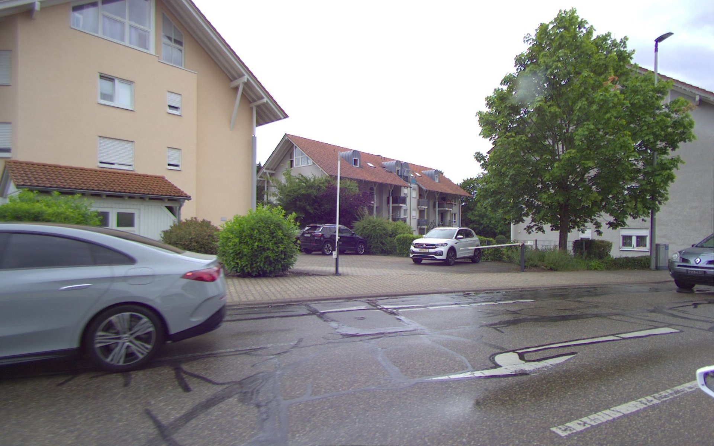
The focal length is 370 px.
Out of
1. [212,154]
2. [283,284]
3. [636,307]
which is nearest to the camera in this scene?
[636,307]

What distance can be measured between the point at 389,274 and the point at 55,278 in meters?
7.91

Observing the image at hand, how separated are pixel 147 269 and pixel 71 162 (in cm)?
1620

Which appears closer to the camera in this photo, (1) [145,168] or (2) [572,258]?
(2) [572,258]

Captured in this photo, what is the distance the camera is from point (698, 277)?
973 cm

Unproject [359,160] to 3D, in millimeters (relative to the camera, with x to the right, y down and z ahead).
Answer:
(-24, -8079, 46809)

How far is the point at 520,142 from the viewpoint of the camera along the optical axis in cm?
1386

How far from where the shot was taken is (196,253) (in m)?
4.12

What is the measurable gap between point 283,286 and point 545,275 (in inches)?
312

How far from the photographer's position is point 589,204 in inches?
536

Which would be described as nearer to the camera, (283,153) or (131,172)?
(131,172)

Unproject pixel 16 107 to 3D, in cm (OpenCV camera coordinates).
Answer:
(-1359, -448, 1450)

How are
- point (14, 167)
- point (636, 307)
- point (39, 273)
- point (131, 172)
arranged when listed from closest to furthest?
point (39, 273), point (636, 307), point (14, 167), point (131, 172)

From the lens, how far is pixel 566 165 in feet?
43.6

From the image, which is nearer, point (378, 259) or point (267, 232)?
point (267, 232)

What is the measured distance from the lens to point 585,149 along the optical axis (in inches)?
493

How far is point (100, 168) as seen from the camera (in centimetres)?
1394

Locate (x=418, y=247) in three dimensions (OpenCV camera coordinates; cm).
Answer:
(240, 86, 1489)

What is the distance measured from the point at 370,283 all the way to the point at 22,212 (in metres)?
7.89

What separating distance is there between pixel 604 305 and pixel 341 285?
214 inches

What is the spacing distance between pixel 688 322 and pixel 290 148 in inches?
1665

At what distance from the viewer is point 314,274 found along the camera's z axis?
988 cm

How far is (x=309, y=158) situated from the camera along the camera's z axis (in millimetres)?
41521
